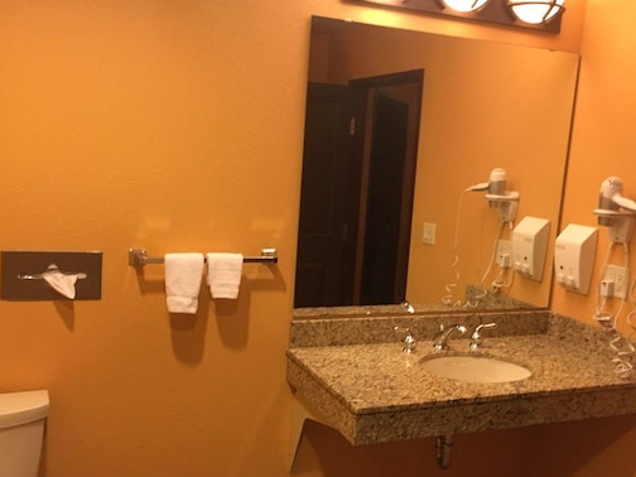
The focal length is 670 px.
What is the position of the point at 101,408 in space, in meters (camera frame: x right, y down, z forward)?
(-0.65, 0.51, 2.02)

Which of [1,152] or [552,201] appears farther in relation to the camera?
[552,201]

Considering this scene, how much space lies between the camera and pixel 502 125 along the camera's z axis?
2471mm

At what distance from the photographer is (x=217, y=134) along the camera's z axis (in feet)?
6.67

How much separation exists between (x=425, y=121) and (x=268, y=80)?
0.60 meters

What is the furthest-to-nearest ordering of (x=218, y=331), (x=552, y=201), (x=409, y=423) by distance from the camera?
(x=552, y=201)
(x=218, y=331)
(x=409, y=423)

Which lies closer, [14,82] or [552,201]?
[14,82]

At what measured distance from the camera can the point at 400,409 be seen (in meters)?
1.74

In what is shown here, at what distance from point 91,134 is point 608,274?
1.71m

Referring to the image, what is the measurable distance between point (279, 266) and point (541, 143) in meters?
1.10

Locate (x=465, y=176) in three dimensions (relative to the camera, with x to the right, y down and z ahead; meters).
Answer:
(0.53, -0.23, 2.44)

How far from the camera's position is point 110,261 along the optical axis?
1968mm

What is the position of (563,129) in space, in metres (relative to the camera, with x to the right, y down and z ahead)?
(0.90, -0.40, 2.47)

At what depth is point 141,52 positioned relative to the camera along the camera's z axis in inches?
75.9

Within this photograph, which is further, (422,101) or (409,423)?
(422,101)

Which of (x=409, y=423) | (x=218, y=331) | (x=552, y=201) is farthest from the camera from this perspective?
(x=552, y=201)

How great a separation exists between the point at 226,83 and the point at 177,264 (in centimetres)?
56

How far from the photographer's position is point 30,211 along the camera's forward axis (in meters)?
1.87

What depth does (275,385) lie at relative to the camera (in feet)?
7.25

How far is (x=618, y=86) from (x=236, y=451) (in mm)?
1766

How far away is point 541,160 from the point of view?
248cm

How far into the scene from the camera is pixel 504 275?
255 centimetres

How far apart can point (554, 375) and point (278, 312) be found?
2.91ft
